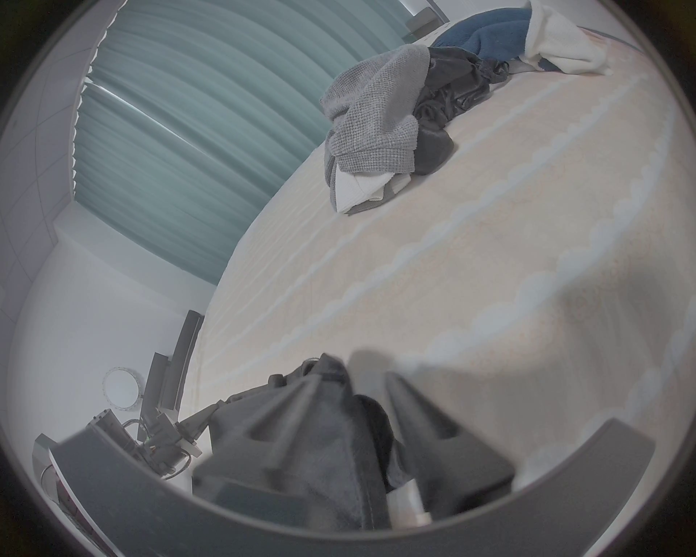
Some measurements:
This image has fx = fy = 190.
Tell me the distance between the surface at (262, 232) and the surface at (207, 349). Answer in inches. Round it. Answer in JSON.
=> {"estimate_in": 19}
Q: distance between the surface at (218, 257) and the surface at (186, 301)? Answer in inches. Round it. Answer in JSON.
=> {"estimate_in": 29}
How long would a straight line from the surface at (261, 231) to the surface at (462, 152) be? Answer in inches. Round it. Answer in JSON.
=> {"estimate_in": 30}
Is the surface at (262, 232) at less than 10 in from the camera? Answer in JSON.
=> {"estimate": false}
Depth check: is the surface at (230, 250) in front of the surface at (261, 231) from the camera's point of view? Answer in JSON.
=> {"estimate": false}
